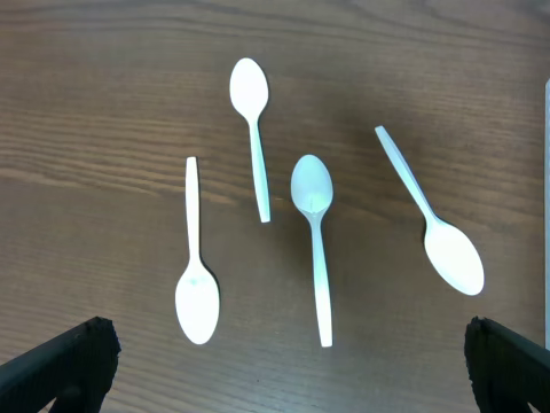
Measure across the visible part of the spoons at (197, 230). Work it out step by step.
Real size ≈ 16.3 cm
Edge pixels: (197, 163), (197, 343)
Size in the image = 343 - 163 = 180 px
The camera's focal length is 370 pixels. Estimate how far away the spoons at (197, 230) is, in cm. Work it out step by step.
Depth = focal length * real size / size in the image = 370 * 16.3 / 180 = 33.5 cm
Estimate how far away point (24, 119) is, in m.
0.398
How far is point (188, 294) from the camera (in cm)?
31.8
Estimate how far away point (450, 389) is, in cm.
27.7
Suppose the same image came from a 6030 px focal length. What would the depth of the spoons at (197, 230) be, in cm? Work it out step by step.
Depth = focal length * real size / size in the image = 6030 * 16.3 / 180 = 546.0 cm
